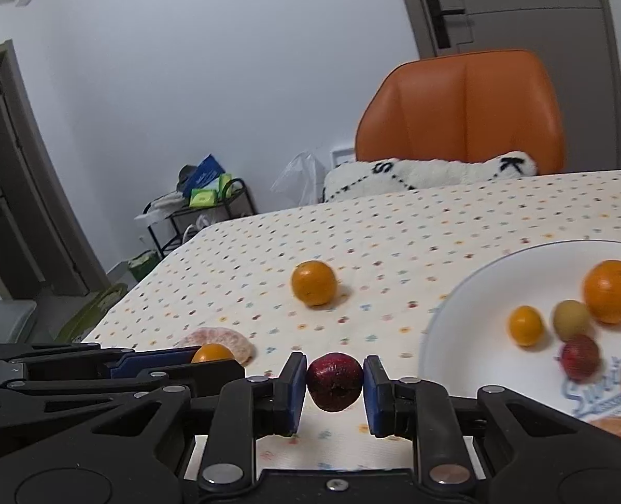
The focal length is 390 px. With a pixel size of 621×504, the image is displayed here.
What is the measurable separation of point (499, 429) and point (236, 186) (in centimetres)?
200.1

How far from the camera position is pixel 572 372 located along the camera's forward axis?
0.547 ft

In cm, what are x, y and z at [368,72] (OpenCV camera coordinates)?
(24.0, -78.8, 155.1)

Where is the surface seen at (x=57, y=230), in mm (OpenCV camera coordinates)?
(-1922, -186, 2484)

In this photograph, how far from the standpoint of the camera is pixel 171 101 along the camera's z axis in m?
1.914

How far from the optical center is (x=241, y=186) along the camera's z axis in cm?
199.6

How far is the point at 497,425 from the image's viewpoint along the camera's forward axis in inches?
2.70

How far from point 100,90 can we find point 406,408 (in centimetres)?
256.4

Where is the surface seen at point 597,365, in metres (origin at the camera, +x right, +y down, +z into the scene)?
(0.154, 0.060, 0.160)

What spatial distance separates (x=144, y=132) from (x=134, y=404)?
2.330 meters

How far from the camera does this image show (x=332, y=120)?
5.648 feet

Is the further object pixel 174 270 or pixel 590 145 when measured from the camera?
pixel 590 145

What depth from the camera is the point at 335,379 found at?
12.2 centimetres

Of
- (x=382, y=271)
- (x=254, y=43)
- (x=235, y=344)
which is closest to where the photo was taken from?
(x=235, y=344)

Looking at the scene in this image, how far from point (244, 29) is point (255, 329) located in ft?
5.629

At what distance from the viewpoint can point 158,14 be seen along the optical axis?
65.32 inches

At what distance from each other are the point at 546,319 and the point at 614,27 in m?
1.672

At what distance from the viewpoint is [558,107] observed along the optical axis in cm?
53.0

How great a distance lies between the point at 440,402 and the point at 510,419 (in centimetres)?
1.8

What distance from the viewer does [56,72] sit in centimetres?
203.1

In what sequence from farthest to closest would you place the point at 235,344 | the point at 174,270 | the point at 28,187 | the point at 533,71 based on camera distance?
1. the point at 28,187
2. the point at 533,71
3. the point at 174,270
4. the point at 235,344

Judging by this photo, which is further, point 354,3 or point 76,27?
point 76,27

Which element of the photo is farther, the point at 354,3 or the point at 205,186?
the point at 205,186
